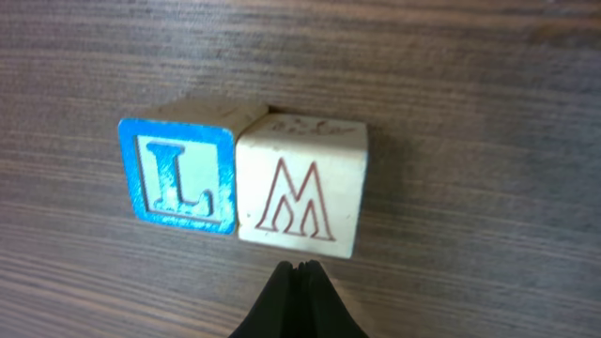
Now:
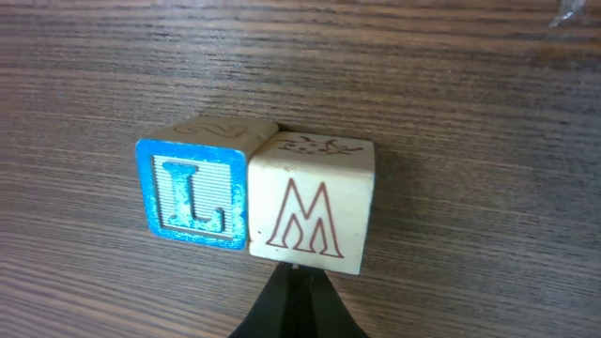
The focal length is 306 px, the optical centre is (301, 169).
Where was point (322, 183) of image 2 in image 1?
[313, 163]
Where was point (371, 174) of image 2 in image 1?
[364, 153]
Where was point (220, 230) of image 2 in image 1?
[208, 214]
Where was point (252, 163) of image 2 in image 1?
[240, 143]
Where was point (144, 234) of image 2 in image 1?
[131, 221]
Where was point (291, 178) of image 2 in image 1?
[281, 158]
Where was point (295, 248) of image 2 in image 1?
[285, 231]
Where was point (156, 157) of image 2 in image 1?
[140, 138]
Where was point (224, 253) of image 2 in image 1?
[214, 239]
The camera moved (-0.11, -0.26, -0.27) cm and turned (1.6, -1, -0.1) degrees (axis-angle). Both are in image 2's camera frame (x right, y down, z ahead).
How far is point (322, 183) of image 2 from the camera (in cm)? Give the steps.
Same point in image 1: (313, 163)
Lens distortion: small
With the camera's turn undone = (313, 163) rotated by (-1.6, 1, 0.1) degrees = (318, 172)
Disparity in y = 172 - 183 = -11 px
Pixels from centre = 172 - 169 = 3 px
Depth = (focal length * move down - pixels from centre * move ahead) / disparity = (306 * (-0.26) - 3 * (-0.27)) / (-11) = (-79.56 - (-0.81)) / (-11) = -78.75 / (-11) = 7.2 cm
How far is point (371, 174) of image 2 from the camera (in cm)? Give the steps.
Same point in image 1: (364, 153)
Lens distortion: small
With the camera's turn undone = (364, 153) rotated by (-1.6, 1, 0.1) degrees = (370, 162)
Disparity in y = 162 - 174 = -12 px
Pixels from centre = 162 - 169 = -7 px
Depth = (focal length * move down - pixels from centre * move ahead) / disparity = (306 * (-0.26) - (-7) * (-0.27)) / (-12) = (-79.56 - 1.89) / (-12) = -81.45 / (-12) = 6.8 cm
